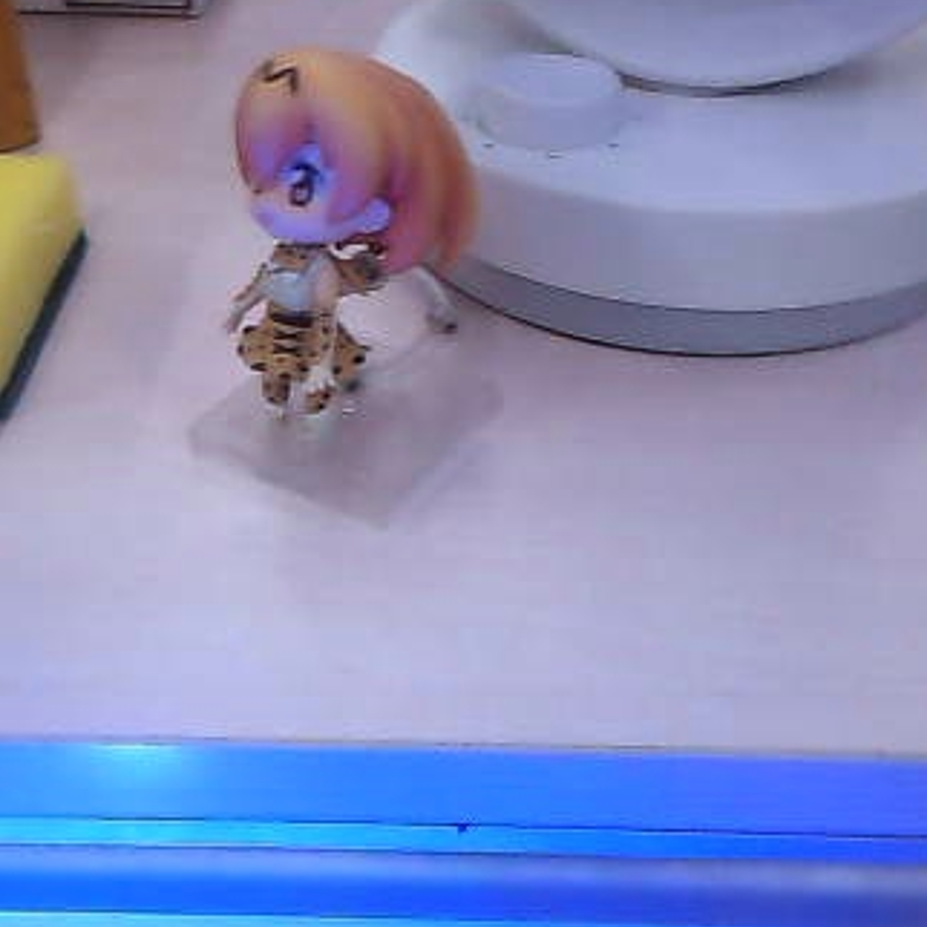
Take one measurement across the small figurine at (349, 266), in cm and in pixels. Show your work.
Actual span ≈ 7.6 cm
Edges: (343, 386), (361, 55)
Span in the image = √((361 − 343)² + (386 − 55)²) = 331 px
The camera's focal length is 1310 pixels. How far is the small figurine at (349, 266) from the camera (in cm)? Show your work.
Distance from the camera = focal length × actual span ÷ span in the image = 1310 × 7.6 ÷ 331 = 30.1 cm
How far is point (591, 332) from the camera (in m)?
0.373
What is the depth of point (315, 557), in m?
0.306
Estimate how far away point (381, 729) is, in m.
0.266
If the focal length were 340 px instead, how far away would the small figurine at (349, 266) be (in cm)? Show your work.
Distance from the camera = focal length × actual span ÷ span in the image = 340 × 7.6 ÷ 331 = 7.8 cm
